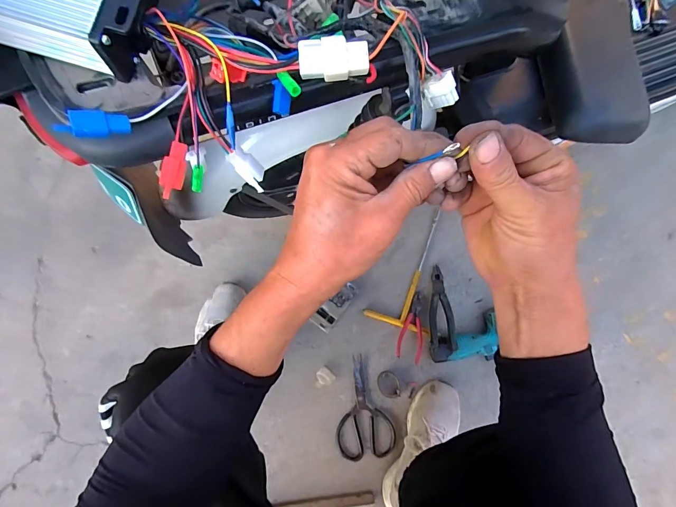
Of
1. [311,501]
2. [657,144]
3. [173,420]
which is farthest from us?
[657,144]

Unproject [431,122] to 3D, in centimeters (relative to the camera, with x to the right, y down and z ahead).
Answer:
(13.9, -19.4, 52.4)

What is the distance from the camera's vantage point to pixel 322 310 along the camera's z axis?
0.770 meters

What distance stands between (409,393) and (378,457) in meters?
0.146

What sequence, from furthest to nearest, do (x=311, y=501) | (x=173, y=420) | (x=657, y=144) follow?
1. (x=657, y=144)
2. (x=311, y=501)
3. (x=173, y=420)

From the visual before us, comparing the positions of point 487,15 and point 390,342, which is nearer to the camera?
point 487,15

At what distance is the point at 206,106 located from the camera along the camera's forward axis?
0.239m

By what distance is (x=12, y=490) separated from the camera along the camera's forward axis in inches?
28.42

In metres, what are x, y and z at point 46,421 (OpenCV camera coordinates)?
(-0.610, 0.350, 0.740)

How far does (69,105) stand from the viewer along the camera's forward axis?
235 millimetres

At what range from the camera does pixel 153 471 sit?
233 millimetres

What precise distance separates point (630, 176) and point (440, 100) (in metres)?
0.776

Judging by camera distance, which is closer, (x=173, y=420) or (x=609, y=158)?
(x=173, y=420)

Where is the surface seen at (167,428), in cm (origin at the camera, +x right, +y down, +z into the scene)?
(-11.4, 11.7, 23.7)

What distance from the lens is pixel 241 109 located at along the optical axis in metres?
0.252

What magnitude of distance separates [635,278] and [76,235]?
1278 mm

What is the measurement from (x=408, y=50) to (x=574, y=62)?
312 millimetres

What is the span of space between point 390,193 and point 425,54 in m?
0.110

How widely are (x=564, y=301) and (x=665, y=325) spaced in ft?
2.597

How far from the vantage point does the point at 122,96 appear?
0.239m

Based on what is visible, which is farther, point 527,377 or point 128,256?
point 128,256

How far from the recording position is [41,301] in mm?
796

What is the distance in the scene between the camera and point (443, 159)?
0.717 feet
